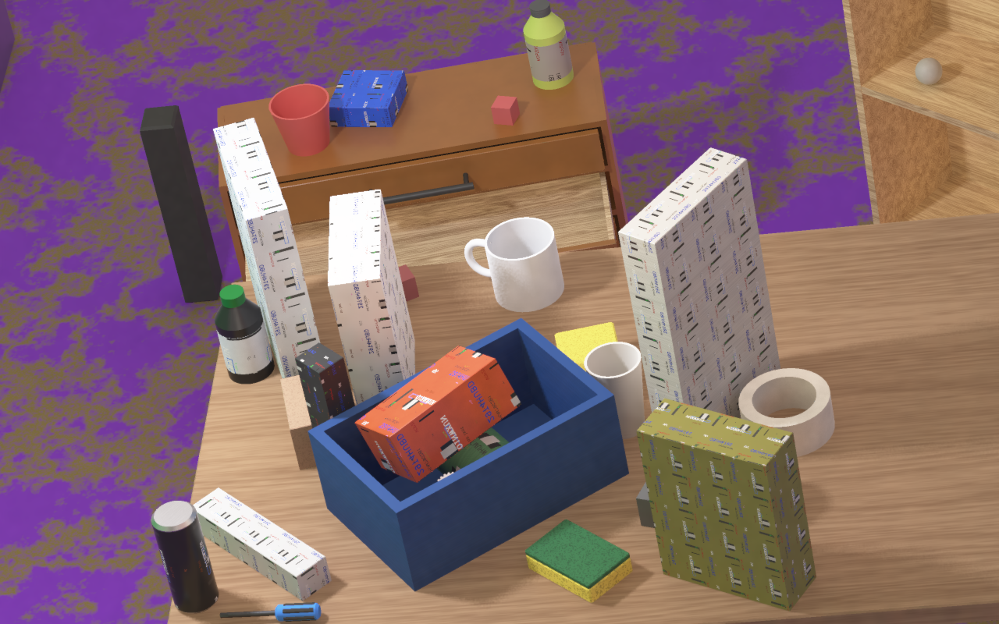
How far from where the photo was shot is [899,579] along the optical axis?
15.839ft

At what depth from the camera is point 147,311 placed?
6.789 m

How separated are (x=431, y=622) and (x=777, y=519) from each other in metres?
0.434

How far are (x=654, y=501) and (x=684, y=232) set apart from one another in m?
0.312

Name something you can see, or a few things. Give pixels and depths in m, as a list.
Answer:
- sponge (578,561): 4.900 m

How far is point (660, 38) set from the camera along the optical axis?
715.2 cm

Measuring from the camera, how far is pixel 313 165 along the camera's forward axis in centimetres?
630.2

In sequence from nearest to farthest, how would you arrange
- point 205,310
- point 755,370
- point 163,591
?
1. point 755,370
2. point 163,591
3. point 205,310

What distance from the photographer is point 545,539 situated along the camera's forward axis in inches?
194.49

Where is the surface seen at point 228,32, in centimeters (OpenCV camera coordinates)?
(-46.4, -47.9, 738.4)

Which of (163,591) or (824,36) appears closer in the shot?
(163,591)

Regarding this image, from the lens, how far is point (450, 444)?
4959 mm

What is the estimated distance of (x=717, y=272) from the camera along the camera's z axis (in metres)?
4.971

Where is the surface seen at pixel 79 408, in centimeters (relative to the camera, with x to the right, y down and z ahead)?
(-64.5, 14.8, 662.1)

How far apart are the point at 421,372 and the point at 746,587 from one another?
0.501 meters

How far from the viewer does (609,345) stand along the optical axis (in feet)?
16.684

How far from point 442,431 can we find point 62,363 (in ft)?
6.137

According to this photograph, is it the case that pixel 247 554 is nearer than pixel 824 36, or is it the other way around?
pixel 247 554
